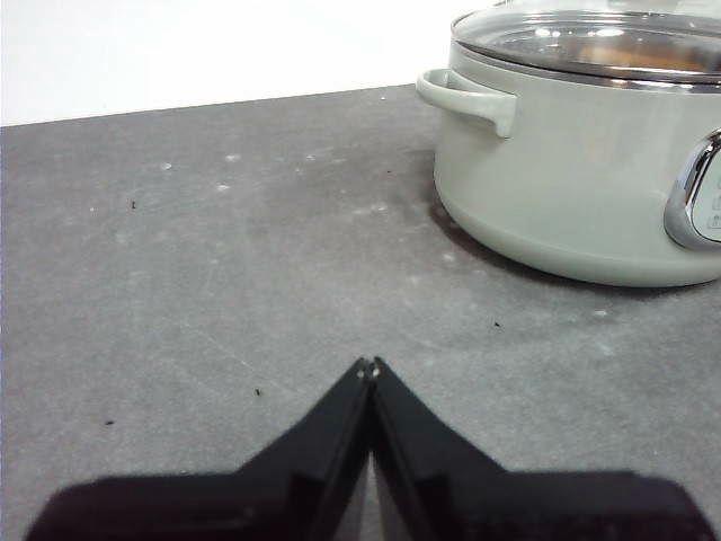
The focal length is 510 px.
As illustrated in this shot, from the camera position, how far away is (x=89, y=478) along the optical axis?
0.750 ft

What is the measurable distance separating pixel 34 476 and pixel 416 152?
1.406ft

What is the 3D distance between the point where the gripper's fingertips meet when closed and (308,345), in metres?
0.169

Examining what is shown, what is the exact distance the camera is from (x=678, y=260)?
30.2cm

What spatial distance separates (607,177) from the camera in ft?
0.922

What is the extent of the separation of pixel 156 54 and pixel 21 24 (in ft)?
0.468

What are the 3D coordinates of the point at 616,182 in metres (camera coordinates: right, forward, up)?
(0.135, 0.281, 0.049)

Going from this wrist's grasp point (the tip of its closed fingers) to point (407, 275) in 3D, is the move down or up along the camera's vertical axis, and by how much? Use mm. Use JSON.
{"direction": "up", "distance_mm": 24}

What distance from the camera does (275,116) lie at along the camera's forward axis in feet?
2.108

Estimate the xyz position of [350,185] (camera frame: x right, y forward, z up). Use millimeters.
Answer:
(-17, 476, 80)

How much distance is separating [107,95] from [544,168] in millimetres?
574

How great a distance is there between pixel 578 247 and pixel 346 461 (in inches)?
10.14

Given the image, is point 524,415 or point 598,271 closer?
point 524,415

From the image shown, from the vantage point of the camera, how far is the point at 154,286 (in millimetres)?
346

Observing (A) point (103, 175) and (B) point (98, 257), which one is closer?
(B) point (98, 257)

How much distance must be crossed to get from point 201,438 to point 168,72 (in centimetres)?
55.6

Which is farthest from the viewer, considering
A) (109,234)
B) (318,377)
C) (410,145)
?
(410,145)

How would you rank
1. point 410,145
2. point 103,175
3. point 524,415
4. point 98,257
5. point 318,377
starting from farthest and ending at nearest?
point 410,145 → point 103,175 → point 98,257 → point 318,377 → point 524,415

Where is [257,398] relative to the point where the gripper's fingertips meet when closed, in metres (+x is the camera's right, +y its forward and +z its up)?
(-0.058, 0.133, -0.039)

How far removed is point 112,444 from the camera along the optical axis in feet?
0.798

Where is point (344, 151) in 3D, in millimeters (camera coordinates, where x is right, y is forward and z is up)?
(-26, 546, 128)

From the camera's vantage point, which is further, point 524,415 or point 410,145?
point 410,145

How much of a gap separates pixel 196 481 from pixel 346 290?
285 mm

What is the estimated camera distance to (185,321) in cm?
31.5

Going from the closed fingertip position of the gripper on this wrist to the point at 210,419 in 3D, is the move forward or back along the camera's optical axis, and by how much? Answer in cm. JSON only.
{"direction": "forward", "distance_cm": 12.1}

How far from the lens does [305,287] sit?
1.128ft

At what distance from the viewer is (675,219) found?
11.08 inches
